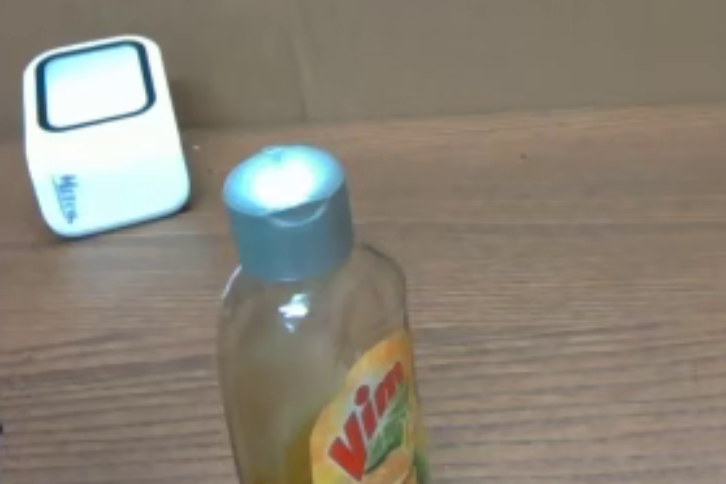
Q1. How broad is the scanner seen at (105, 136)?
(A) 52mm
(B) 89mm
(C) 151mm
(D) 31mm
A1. B

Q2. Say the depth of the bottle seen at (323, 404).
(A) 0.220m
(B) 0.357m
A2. A

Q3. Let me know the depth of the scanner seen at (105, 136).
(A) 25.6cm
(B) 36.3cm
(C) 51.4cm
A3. C

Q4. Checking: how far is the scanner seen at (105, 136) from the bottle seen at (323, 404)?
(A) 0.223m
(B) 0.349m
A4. B

